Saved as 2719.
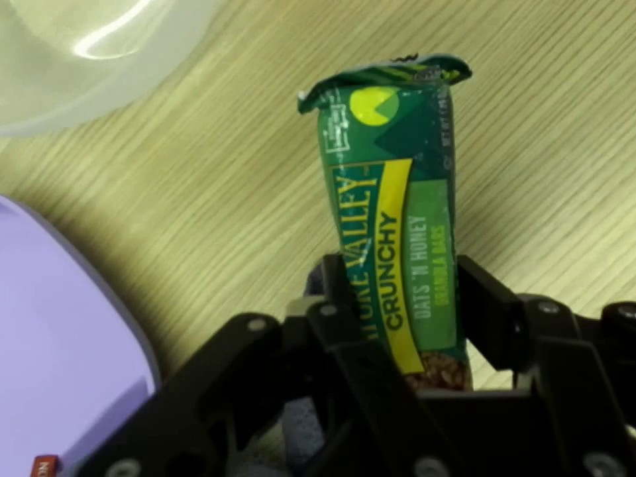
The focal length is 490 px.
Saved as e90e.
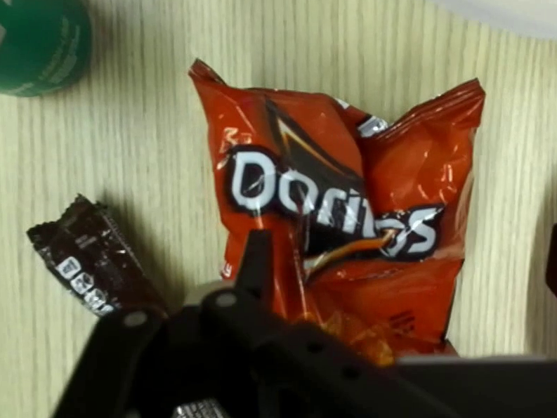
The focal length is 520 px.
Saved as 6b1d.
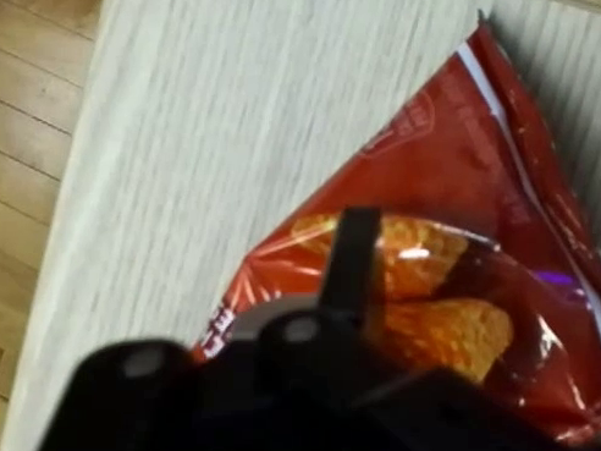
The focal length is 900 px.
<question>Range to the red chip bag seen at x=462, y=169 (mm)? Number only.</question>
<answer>184</answer>
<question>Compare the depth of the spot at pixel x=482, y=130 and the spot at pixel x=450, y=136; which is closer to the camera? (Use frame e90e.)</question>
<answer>spot at pixel x=450, y=136</answer>
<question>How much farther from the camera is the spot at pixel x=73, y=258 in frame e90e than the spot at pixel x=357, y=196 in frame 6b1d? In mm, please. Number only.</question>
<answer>43</answer>
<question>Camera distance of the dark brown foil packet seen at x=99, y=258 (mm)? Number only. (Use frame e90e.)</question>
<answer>233</answer>
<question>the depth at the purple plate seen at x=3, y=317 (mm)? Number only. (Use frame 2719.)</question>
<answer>268</answer>
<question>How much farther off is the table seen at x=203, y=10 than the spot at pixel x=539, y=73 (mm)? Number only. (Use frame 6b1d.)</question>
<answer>35</answer>
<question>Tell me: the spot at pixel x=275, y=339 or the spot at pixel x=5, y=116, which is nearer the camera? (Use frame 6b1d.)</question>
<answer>spot at pixel x=275, y=339</answer>
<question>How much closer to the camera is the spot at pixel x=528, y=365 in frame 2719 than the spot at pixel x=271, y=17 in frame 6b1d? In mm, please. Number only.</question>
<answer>132</answer>
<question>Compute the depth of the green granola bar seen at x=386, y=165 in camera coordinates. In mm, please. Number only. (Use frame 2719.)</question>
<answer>143</answer>
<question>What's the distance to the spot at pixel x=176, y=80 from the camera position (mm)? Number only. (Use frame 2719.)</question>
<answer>249</answer>
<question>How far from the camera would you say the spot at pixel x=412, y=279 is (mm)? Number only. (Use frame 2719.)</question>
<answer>147</answer>
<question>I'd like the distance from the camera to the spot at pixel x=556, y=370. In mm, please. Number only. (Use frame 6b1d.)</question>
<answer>165</answer>
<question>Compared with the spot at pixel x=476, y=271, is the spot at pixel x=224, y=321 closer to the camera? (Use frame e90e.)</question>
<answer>Yes</answer>
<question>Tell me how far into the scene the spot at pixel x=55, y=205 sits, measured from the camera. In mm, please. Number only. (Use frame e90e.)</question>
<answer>260</answer>
